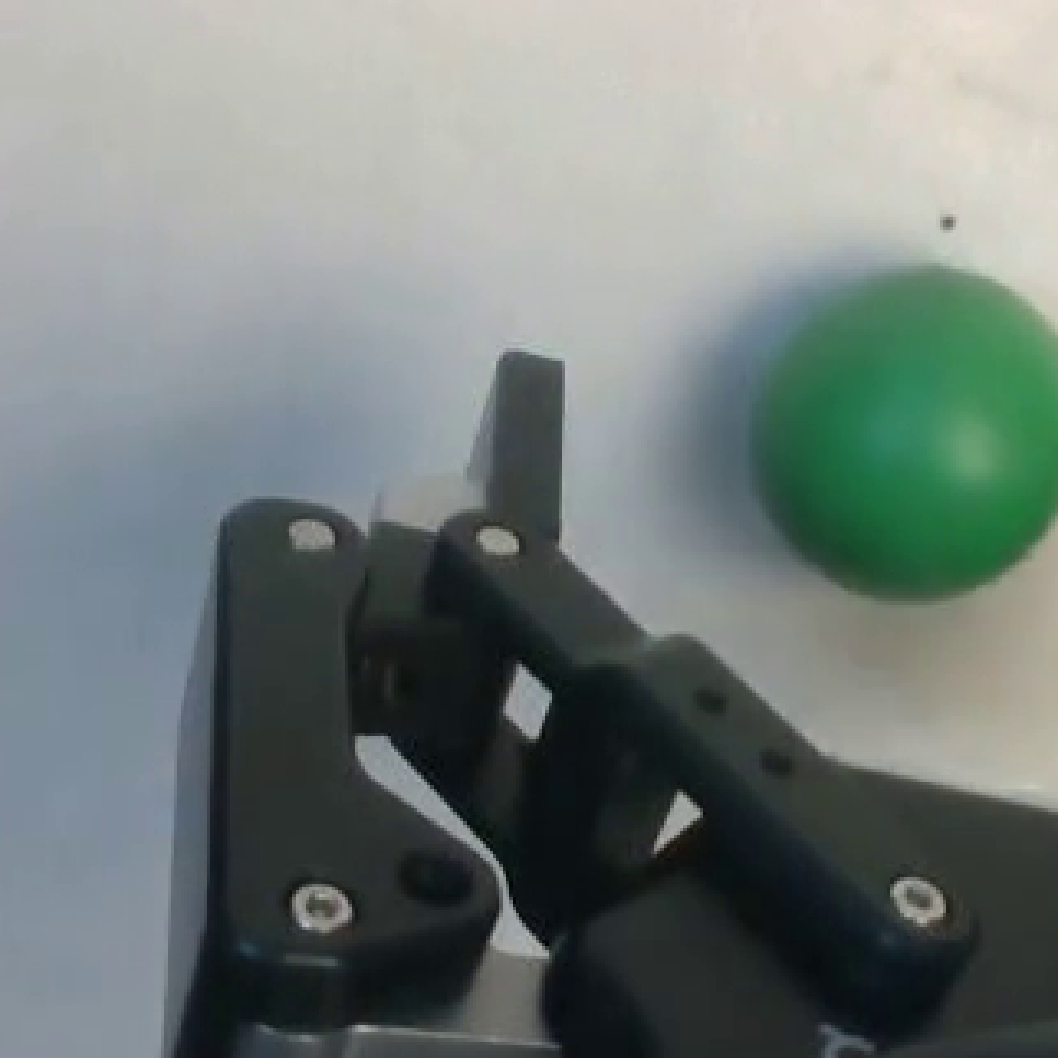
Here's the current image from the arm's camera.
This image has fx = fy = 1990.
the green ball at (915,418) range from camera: 10 in
